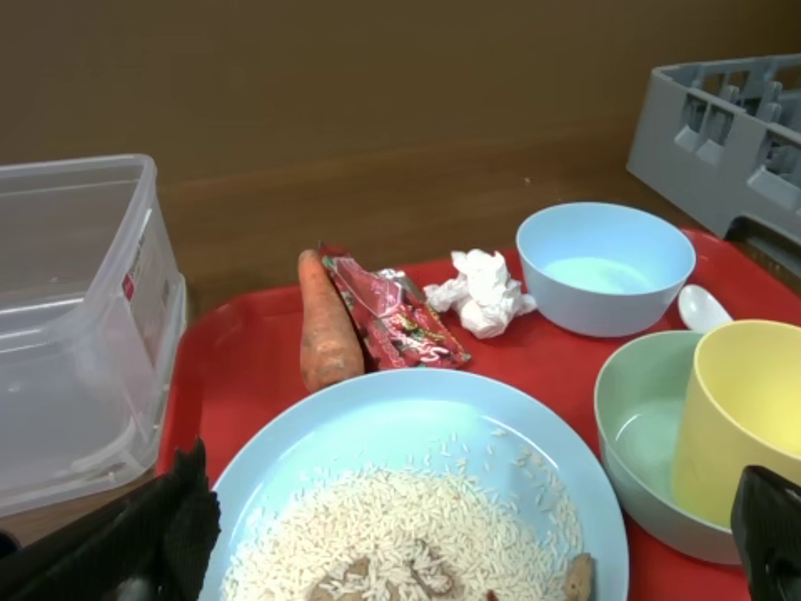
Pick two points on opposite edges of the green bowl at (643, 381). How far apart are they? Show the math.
Actual size ≈ 10.5 cm
Edge pixels: (641, 337), (676, 549)
Size in the image = √((676 - 641)² + (549 - 337)²) = 215 px
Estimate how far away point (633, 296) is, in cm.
32.5
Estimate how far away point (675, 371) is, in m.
0.301
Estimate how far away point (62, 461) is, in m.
0.259
